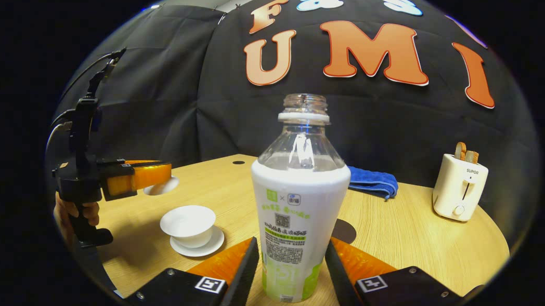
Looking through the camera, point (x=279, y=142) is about 96 mm away.
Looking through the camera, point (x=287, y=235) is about 87 mm away.
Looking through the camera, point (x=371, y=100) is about 430 mm away.
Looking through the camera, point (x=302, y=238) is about 86 mm away.
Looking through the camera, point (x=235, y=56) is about 722 mm away.
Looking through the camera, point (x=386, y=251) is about 172 mm away.
